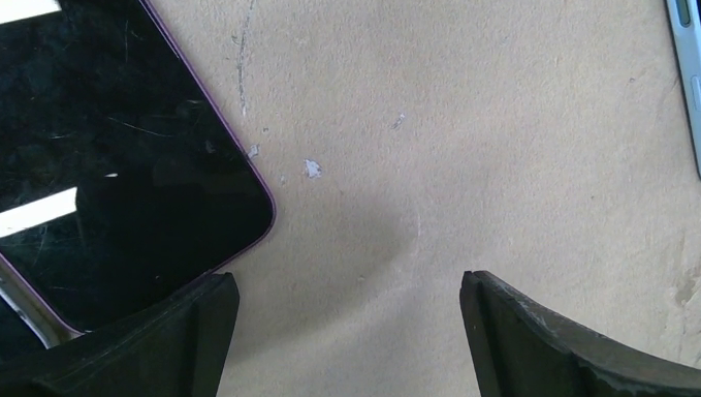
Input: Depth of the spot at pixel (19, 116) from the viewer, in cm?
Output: 12.2 centimetres
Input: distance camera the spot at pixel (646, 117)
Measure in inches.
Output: 7.9 inches
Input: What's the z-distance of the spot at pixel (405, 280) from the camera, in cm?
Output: 17.5 centimetres
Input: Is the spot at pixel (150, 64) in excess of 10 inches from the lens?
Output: No
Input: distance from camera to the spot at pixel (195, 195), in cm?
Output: 13.8 centimetres
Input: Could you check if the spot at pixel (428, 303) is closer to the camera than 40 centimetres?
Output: Yes
